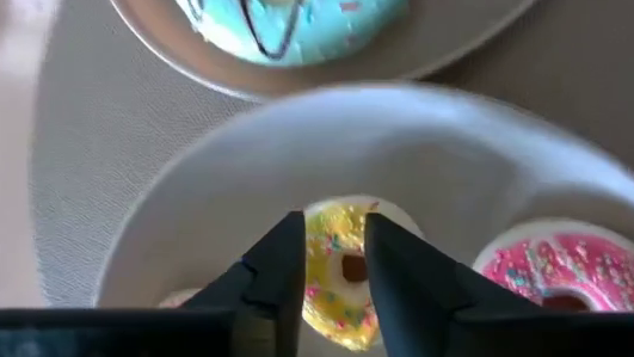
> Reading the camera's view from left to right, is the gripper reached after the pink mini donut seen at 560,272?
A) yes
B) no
B)
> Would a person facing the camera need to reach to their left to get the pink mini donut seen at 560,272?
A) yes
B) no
A)
